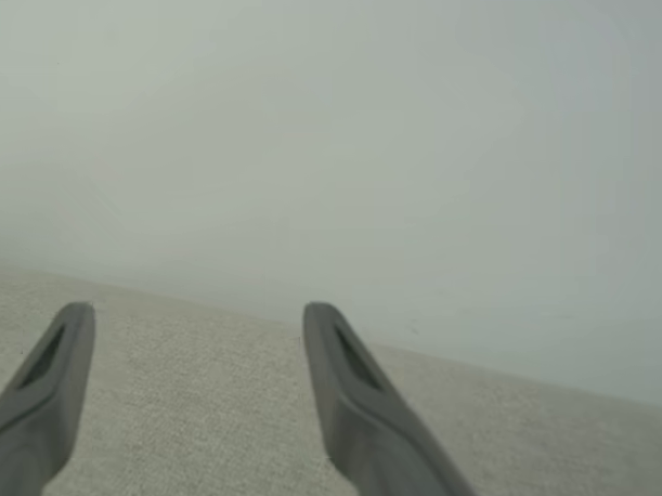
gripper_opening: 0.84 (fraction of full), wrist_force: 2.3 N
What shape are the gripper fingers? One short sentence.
They are tapered, with rounded tips.

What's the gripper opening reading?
0.84 of full opening

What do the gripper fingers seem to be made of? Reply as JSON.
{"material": "plastic"}

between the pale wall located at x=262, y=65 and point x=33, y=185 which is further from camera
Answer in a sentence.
It's point x=33, y=185.

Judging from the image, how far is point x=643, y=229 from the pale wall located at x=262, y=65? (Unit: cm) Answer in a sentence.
I get 31.0 cm.

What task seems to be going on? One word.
Idle

